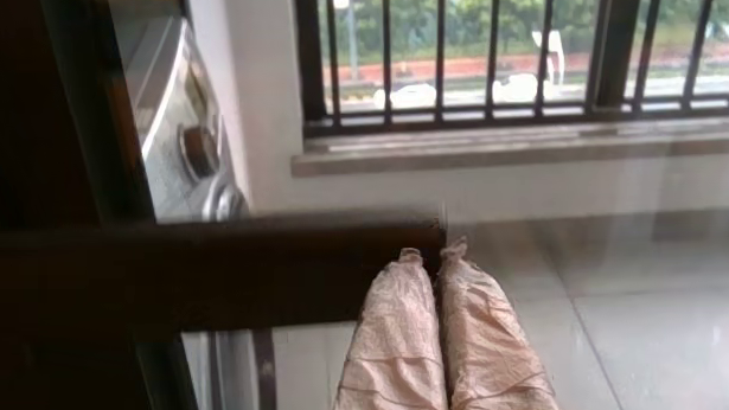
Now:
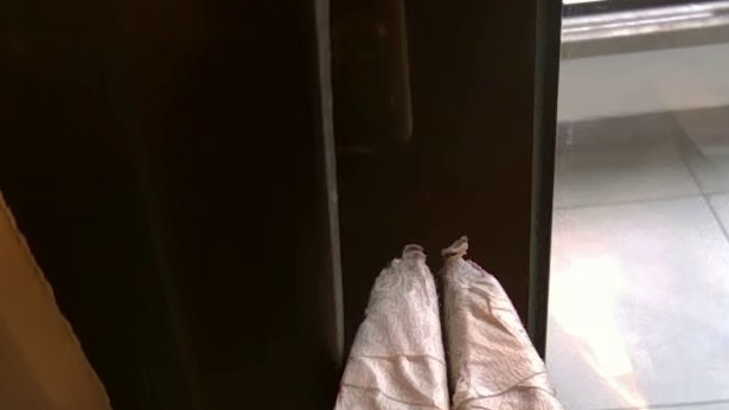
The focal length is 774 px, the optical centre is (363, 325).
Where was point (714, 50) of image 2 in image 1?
[576, 168]
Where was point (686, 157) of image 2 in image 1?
[556, 261]
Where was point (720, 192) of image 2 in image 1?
[584, 295]
